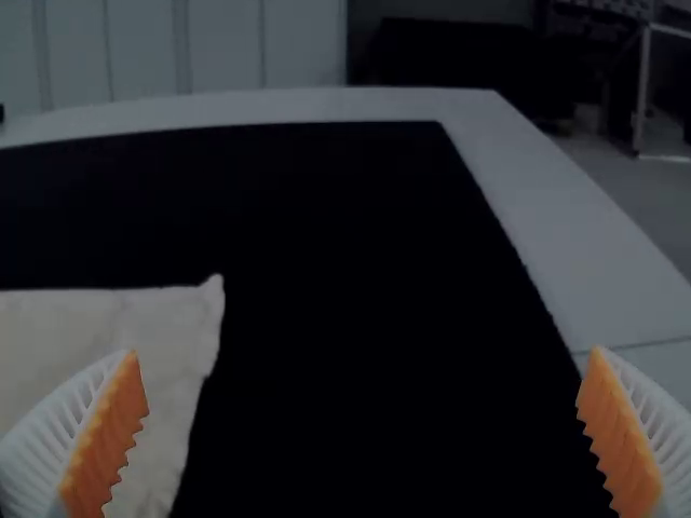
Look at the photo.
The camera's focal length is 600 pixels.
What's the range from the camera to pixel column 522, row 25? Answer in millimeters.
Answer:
3595 millimeters
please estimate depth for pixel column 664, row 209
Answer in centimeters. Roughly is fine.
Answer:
238 centimeters
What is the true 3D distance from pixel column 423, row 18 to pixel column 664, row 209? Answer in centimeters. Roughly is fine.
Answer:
203 centimeters
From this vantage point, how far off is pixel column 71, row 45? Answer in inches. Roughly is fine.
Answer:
120 inches
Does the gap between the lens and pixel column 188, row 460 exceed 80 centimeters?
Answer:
no
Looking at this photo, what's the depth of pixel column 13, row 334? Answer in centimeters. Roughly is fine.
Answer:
41 centimeters
